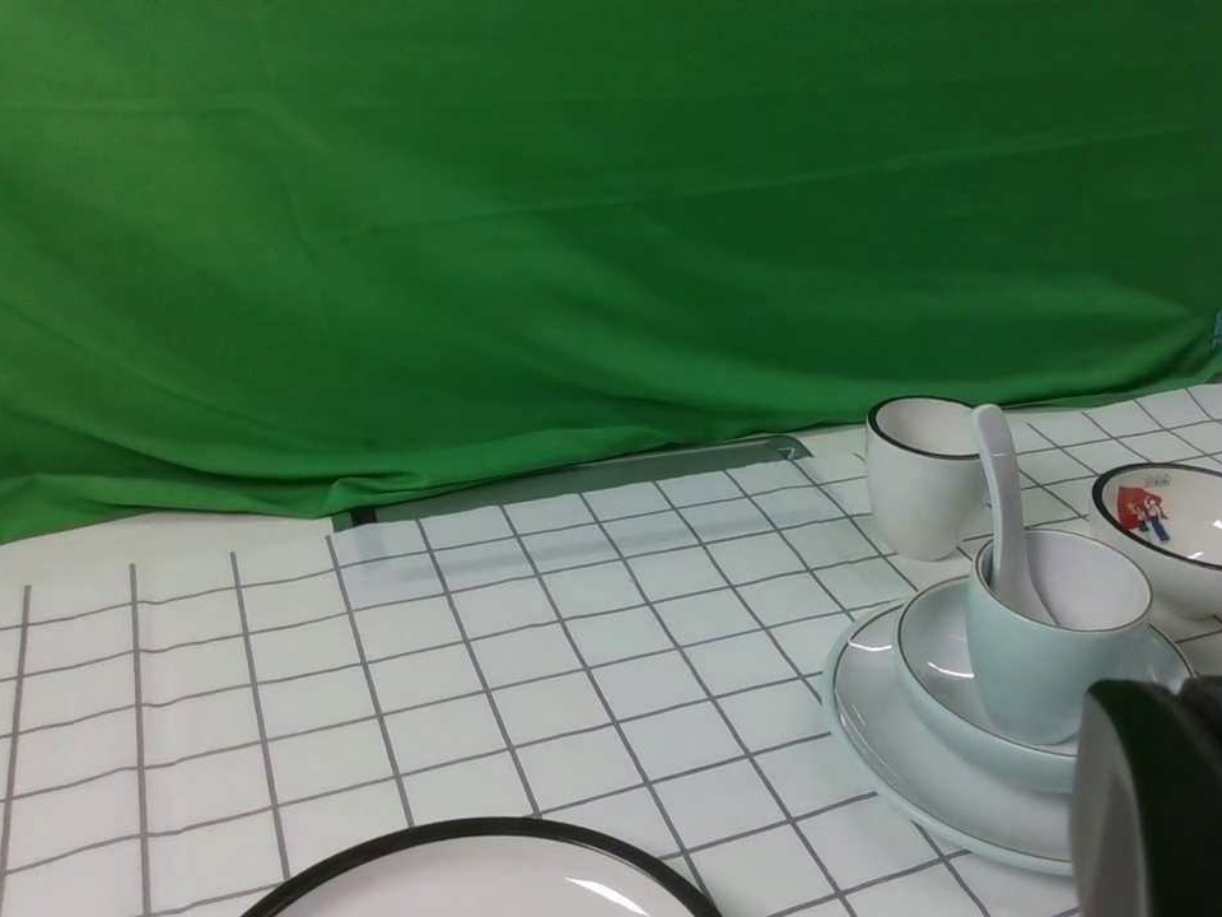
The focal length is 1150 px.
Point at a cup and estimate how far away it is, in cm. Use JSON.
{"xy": [926, 479], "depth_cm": 61.1}
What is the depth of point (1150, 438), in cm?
81.4
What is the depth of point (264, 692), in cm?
51.2
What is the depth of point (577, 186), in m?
0.66
